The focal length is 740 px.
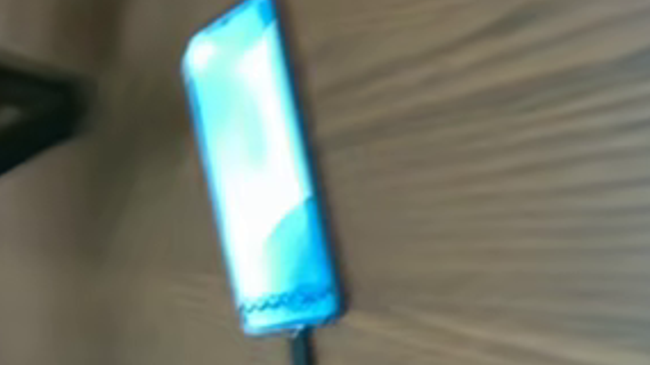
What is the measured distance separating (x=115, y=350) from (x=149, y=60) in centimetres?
19.8

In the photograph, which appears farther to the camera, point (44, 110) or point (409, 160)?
point (44, 110)

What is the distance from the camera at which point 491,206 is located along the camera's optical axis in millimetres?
286

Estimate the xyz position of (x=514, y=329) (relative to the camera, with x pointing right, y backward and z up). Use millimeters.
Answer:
(74, -282, -58)

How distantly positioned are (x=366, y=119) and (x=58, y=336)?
35.6cm

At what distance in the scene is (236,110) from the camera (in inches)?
14.92

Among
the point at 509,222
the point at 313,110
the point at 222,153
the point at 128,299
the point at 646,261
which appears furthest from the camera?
the point at 128,299

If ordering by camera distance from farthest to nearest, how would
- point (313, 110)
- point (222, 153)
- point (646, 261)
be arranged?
1. point (222, 153)
2. point (313, 110)
3. point (646, 261)

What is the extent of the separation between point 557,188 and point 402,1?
0.10 m

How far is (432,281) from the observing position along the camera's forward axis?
30.9cm

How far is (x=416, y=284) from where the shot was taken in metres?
0.32

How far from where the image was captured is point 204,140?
40.2 cm

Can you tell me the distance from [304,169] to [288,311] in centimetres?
7.0

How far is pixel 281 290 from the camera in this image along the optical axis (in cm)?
36.5

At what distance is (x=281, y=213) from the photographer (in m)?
0.36

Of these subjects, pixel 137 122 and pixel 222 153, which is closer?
pixel 222 153

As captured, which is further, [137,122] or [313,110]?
[137,122]

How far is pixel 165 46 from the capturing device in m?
0.43

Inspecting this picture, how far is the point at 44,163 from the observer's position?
0.56 meters

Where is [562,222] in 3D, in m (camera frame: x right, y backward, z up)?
(0.087, -0.265, -0.015)

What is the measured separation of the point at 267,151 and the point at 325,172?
32mm

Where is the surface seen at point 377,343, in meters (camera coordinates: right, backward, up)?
(0.024, -0.334, -0.074)

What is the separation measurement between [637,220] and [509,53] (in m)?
0.08
